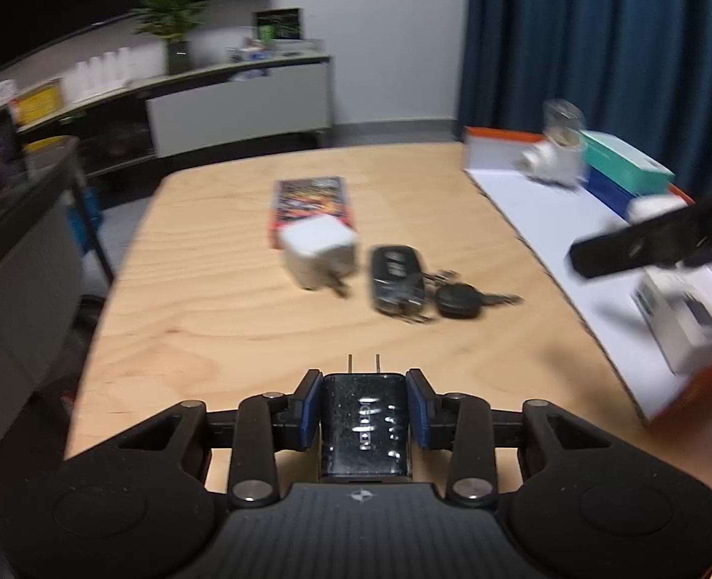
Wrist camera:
Please report the distance between the lens and point <454, 224>. (in m) -> About 0.301 metres from the camera.
Can you tell me whether point <184, 69> or point <87, 438> is closer to the camera? -> It's point <87, 438>.
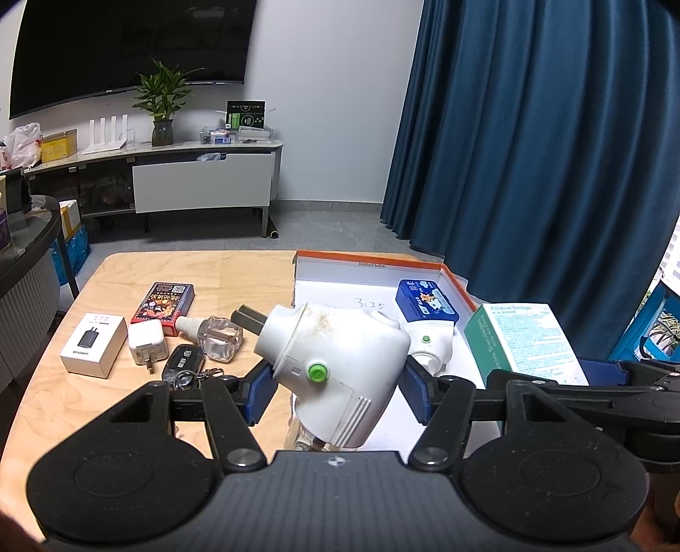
Please report the distance between the lens and point <89, 208>. (in m) -> About 1.108 metres from the camera.
Can you tell me whether point <430, 201> or point <546, 256> is closer to the camera? -> It's point <546, 256>.
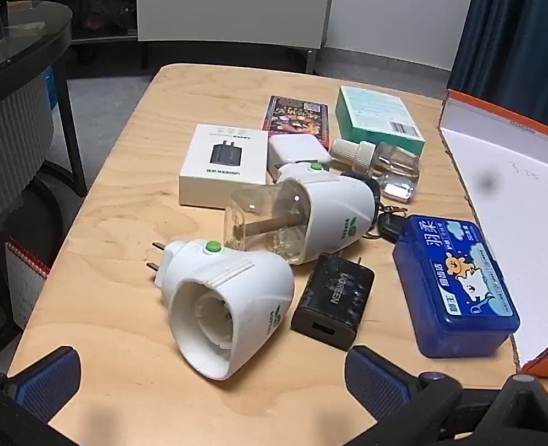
Please report the distance between the lens and point <153, 435>. (in m) -> About 0.151 metres from the camera.
Can you tell me whether point <531, 284> or point <316, 242> is closer to the camera? -> It's point <316, 242>.
